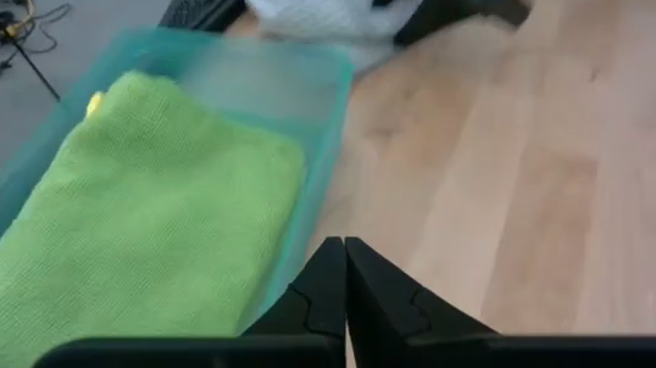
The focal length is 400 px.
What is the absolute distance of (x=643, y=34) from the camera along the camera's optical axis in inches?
14.12

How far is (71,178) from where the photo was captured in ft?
0.586

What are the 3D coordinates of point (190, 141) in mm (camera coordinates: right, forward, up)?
(-72, 204, 22)

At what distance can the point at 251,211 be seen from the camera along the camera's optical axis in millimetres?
194

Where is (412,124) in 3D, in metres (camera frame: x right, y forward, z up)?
(0.066, 0.314, 0.046)

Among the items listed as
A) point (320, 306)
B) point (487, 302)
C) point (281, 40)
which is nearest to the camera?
point (320, 306)

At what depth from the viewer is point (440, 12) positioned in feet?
1.083

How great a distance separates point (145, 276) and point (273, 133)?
9.9cm

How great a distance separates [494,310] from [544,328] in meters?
0.027

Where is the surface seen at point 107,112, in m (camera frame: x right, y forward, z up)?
(-0.111, 0.192, 0.036)

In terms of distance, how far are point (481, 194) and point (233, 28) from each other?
288mm

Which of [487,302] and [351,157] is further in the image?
[351,157]

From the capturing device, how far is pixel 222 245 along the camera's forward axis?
7.15 inches

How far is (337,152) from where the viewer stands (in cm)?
29.2

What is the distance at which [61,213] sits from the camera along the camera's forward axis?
6.58 inches

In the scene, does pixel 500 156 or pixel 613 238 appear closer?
pixel 613 238

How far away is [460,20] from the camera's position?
1.107 feet

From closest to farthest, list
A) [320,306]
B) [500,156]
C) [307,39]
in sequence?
[320,306], [500,156], [307,39]

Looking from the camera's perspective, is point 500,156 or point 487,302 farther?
point 500,156

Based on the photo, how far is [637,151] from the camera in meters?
0.288

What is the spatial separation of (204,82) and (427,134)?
0.185m

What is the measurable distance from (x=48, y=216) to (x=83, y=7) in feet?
7.589

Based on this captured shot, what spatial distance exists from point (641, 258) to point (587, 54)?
193 millimetres
